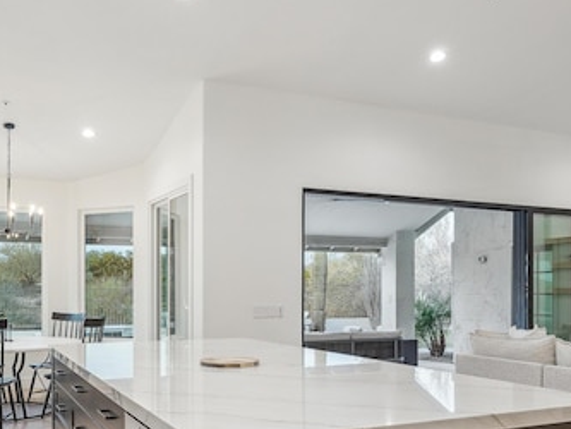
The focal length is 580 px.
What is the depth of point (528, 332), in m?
5.113
